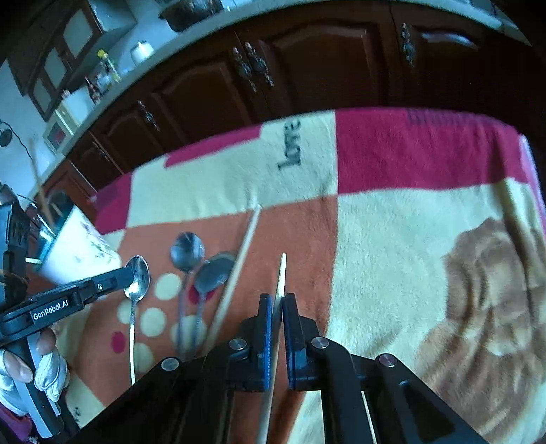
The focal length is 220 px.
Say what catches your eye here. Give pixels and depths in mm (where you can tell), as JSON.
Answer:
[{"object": "chopstick", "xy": [240, 260], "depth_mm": 191}, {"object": "cabinets", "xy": [306, 65], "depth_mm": 466}, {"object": "white utensil holder", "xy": [79, 251]}]

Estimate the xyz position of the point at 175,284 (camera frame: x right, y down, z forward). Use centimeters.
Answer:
(-10.1, 6.3, 20.3)

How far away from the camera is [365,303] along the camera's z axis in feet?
0.44

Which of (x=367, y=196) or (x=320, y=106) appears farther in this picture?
(x=320, y=106)

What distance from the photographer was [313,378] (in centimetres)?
6.0

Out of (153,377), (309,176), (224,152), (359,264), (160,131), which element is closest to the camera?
(153,377)

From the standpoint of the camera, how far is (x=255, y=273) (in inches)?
7.13

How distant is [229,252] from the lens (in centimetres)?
20.6

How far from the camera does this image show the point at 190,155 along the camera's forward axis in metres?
0.28

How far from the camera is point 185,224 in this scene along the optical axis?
260 millimetres

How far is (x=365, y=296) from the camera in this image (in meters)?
0.14

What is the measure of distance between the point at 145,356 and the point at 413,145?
1.101ft

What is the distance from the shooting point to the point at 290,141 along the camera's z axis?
0.22m

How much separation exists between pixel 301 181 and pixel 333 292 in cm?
11.2

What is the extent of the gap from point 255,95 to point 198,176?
43.2 centimetres

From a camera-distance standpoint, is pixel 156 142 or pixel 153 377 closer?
pixel 153 377

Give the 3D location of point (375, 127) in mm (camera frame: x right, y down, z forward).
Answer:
(103, -98, 189)

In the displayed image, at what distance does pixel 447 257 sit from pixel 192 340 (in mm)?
221
